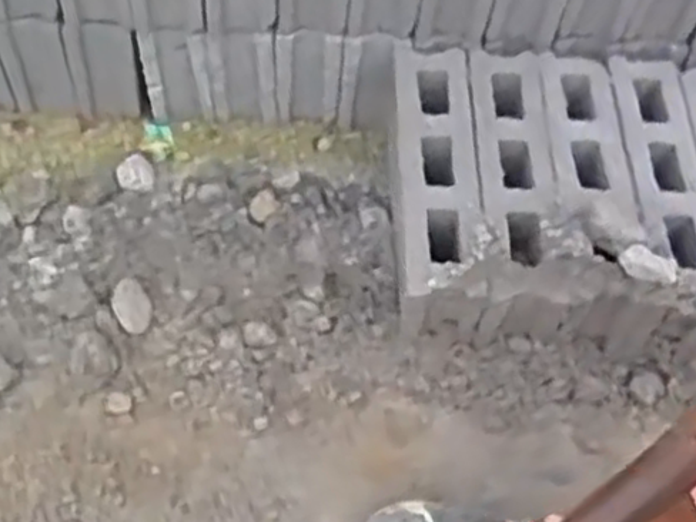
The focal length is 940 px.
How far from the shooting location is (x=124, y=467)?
3.954 ft

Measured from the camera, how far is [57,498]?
3.860 ft

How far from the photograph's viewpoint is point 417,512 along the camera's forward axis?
115.6 centimetres

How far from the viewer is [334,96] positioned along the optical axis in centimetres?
145.9

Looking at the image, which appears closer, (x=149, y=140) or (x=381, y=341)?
(x=381, y=341)

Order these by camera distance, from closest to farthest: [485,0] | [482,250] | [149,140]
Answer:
[482,250] → [485,0] → [149,140]

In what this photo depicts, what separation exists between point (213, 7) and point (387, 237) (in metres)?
0.409

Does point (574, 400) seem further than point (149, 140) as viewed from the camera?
No

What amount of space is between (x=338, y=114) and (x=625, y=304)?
0.564 metres

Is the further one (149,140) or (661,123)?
(149,140)

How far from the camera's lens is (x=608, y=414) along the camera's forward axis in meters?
1.270

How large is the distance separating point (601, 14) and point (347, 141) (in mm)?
426

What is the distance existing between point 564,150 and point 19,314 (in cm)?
77.1

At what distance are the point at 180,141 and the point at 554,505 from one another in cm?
78.3

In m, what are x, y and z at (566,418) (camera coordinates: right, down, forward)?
(0.295, 0.213, 1.275)

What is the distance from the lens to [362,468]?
1.251 m

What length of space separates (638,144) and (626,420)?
374 millimetres

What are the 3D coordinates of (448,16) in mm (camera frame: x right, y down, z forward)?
(141, -342, 1320)

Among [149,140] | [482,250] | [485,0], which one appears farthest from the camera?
[149,140]

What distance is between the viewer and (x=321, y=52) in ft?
4.546

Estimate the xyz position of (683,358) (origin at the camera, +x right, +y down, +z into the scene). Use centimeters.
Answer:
(45.4, 13.2, 128.3)

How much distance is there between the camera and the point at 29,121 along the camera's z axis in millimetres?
1509

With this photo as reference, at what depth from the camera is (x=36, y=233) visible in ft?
4.492
